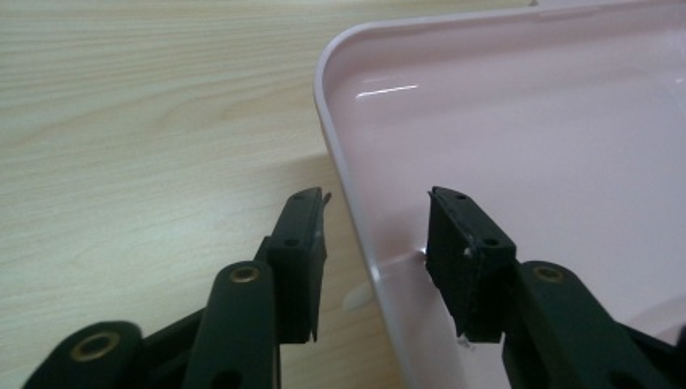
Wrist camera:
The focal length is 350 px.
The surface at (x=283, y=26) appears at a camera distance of 217 millimetres.
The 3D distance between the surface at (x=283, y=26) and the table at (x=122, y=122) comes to 109 millimetres.
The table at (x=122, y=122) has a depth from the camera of 186 millimetres.
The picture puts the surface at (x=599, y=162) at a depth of 181 millimetres.
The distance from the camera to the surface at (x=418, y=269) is 140 millimetres.
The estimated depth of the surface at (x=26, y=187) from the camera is 171 millimetres.
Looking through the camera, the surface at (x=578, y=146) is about 182 millimetres away.
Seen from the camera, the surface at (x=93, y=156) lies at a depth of 180 millimetres.
